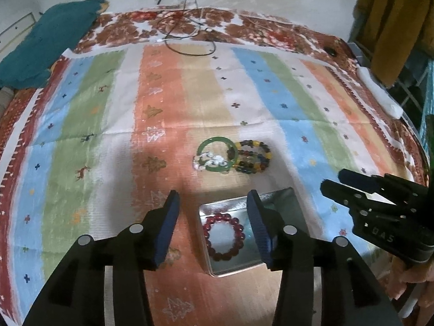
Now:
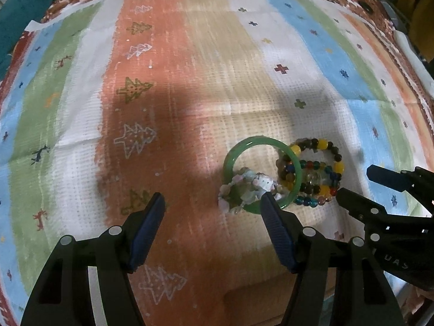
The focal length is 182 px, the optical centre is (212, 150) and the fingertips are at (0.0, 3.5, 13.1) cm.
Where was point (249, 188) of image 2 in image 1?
[209, 159]
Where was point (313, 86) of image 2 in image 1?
[255, 114]
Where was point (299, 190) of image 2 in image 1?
[238, 164]
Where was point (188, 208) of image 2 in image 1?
[177, 166]
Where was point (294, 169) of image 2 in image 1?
[235, 153]
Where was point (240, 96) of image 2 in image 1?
[208, 118]
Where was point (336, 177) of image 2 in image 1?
[265, 160]
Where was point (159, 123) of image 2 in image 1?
[166, 128]
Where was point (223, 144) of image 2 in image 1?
[198, 140]
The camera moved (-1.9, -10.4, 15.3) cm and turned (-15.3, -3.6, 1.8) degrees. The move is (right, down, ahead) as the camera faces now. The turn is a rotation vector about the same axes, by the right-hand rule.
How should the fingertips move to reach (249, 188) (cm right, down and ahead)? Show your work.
Same point in image 1: (209, 159)
Lens distortion: small
Corrected for the turn = (209, 159) rotated by (15.3, 3.6, -1.8) degrees = (220, 110)
Parallax in y = 110 - 188 = -78 px
Pixels from centre = 110 - 150 = -40 px
Depth = (focal length · move down - pixels from centre · move ahead) / parallax = (182 · (-10.4) - (-40) · 15.3) / (-78) = (-1892.8 - (-612)) / (-78) = -1280.8 / (-78) = 16.4 cm
Right of the camera = (x - centre x) · depth / focal length = (249 - 212) · 16.4 / 182 = 3.3 cm
Down from the camera = (y - centre y) · depth / focal length = (188 - 150) · 16.4 / 182 = 3.4 cm
Offset = (right, down, depth) - fingertips = (3.3, 3.4, 16.4) - (0.0, 3.5, 13.1) = (3.3, -0.1, 3.3) cm
Between the fingers? no
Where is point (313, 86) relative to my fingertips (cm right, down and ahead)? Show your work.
Same point in image 1: (255, 114)
Lens distortion: too large to triangulate
Estimated depth ≈ 21.1 cm
Right of the camera ≈ 13.9 cm
Down from the camera ≈ -8.8 cm
Offset = (right, down, depth) - fingertips = (13.9, -8.8, 21.1) - (0.0, 3.5, 13.1) = (13.9, -12.3, 8.0) cm
Between the fingers? no
